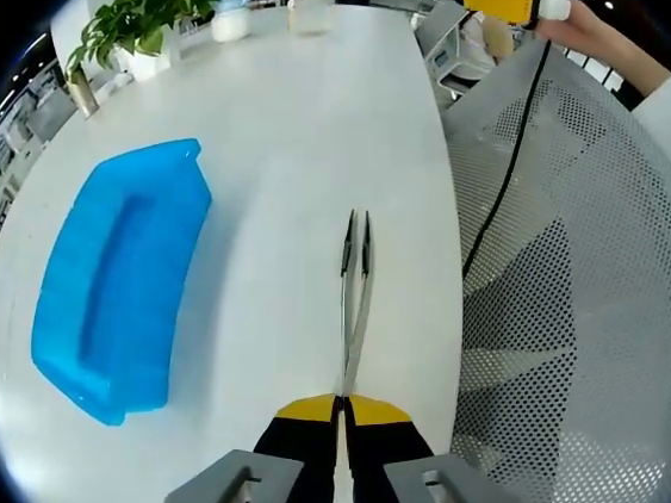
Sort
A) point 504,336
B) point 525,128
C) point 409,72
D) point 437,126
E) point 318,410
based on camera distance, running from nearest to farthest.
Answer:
point 318,410 < point 504,336 < point 525,128 < point 437,126 < point 409,72

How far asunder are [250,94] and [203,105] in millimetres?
66

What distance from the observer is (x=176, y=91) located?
0.294 metres

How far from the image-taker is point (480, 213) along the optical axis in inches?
7.34

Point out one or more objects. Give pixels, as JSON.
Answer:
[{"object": "mesh chair", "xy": [581, 322]}, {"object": "container", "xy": [122, 278]}]

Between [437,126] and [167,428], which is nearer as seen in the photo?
[167,428]

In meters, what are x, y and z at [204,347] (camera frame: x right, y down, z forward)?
(-0.079, 0.055, 0.128)

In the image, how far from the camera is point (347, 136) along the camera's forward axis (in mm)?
216

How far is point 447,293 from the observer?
0.148 metres

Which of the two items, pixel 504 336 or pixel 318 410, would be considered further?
pixel 504 336

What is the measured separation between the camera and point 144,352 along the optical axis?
9.3cm

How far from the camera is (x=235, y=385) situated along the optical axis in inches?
4.67

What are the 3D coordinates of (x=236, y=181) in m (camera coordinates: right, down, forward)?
(-0.080, -0.057, 0.187)

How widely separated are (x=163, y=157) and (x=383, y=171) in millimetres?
170

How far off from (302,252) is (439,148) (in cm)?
16.8

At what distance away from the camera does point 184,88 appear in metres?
0.295

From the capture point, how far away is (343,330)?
13.6 centimetres

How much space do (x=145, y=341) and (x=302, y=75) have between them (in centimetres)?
35.1
